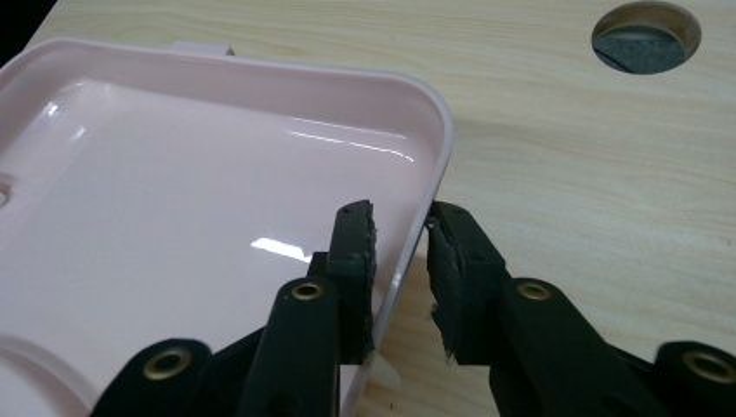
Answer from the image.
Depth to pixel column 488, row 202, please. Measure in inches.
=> ~7.7 inches
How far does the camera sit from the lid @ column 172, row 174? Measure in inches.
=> ~7.5 inches
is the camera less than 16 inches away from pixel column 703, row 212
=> Yep
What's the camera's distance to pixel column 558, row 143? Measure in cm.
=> ~19.7 centimetres
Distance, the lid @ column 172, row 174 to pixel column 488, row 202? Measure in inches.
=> ~6.4 inches
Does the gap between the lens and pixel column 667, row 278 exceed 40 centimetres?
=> Nope
